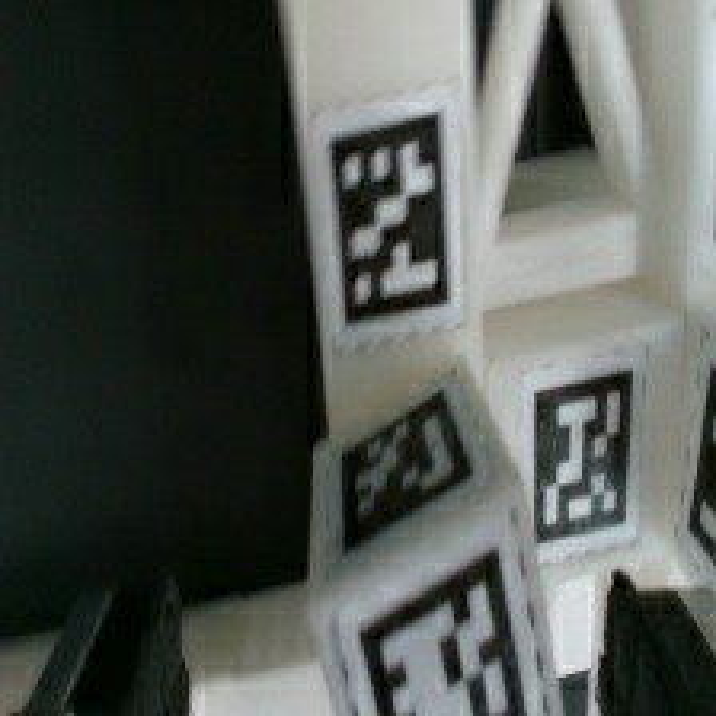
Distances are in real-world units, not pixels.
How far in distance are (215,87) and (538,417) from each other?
0.130 meters

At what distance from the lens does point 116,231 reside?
185 mm

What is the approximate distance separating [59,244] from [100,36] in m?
0.046

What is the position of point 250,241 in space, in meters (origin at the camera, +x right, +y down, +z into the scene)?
(-0.042, -0.023, 0.189)

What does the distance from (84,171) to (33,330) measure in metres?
0.041

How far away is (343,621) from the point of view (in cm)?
7.2

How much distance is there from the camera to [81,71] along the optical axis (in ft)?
0.568

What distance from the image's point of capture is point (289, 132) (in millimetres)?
182

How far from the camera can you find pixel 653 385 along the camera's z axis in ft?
0.332

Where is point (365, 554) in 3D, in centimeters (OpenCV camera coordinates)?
(0.0, 1.7, 7.4)

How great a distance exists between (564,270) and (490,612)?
0.050m

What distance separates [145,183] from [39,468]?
80 mm

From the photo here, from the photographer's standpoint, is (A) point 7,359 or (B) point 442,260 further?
(A) point 7,359

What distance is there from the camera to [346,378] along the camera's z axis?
0.096 meters

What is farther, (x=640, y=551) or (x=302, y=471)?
(x=302, y=471)

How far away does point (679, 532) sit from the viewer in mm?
105

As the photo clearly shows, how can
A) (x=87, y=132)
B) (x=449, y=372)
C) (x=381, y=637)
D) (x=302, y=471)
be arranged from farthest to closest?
(x=302, y=471), (x=87, y=132), (x=449, y=372), (x=381, y=637)

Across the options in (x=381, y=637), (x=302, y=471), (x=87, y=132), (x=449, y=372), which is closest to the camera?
(x=381, y=637)

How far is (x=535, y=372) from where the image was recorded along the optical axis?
99mm

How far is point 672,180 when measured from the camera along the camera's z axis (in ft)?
0.321

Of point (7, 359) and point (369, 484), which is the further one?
point (7, 359)

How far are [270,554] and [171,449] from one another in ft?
0.156

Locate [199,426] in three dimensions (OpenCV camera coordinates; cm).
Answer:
(-6.5, 1.7, 20.2)
